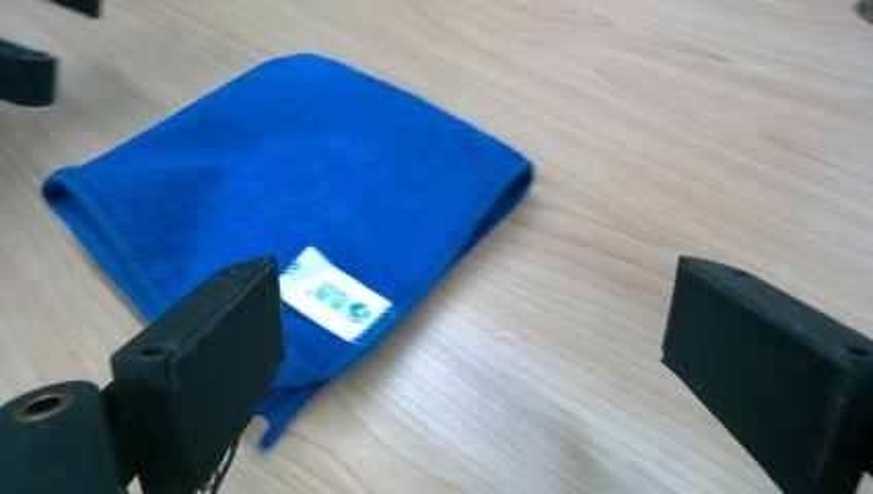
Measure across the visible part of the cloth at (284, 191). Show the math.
Real span ≈ 14.6 cm
Opposite edges: (150, 320), (393, 87)
Span in the image = √((393 - 150)² + (320 - 87)²) = 337 px
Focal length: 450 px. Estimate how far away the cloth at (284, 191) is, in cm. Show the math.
Distance from the camera = focal length · real span / span in the image = 450 · 14.6 / 337 = 19.5 cm
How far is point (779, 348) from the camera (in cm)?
6.6
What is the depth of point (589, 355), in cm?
15.6
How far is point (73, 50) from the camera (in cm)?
30.7
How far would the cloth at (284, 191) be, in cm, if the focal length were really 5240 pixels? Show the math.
Distance from the camera = focal length · real span / span in the image = 5240 · 14.6 / 337 = 227.0 cm
